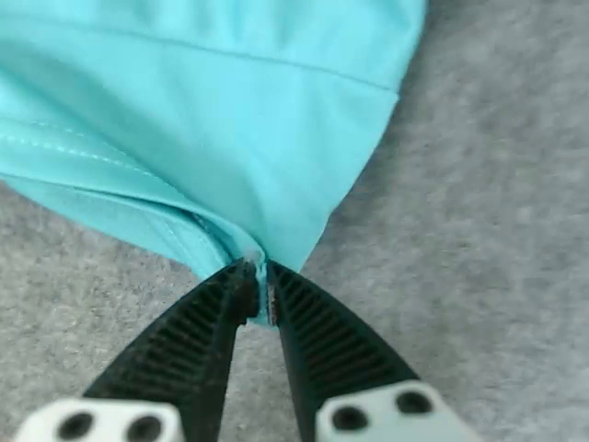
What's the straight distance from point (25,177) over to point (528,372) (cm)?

22.7 centimeters

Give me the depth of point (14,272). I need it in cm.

15.4 centimeters

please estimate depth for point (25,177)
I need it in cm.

13.6 centimeters

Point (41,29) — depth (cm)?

13.4 centimeters

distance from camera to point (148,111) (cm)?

14.5 centimeters

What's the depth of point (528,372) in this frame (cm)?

20.0 centimeters

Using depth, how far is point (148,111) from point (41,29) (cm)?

4.0 centimeters

